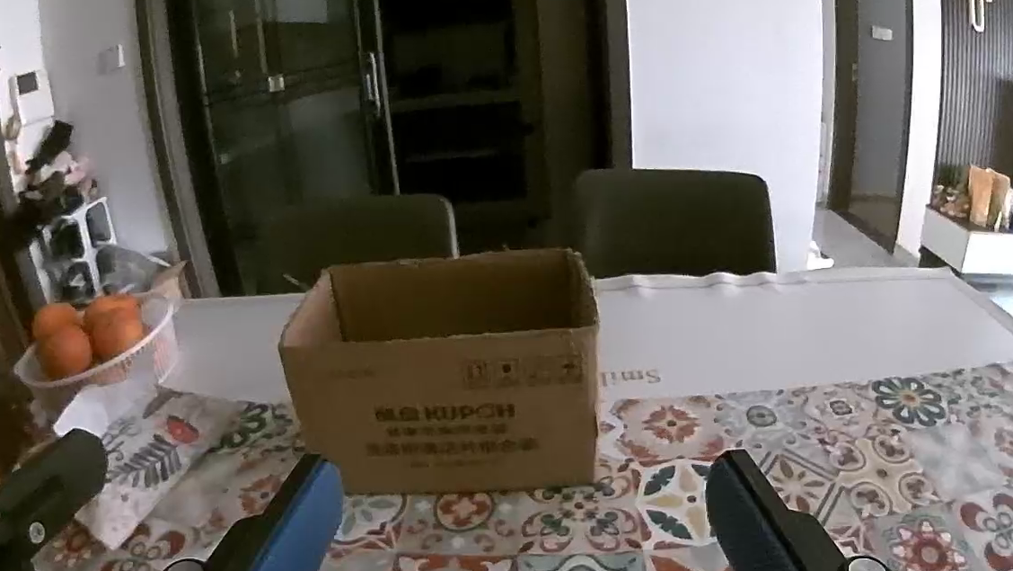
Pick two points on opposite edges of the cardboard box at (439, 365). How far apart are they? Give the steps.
Real size ≈ 20.3 cm
Opposite edges: (434, 260), (446, 491)
Size in pixels = √((446 - 434)² + (491 - 260)²) = 231 px
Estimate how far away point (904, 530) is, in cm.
33.6
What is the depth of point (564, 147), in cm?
174.2
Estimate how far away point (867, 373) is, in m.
0.53
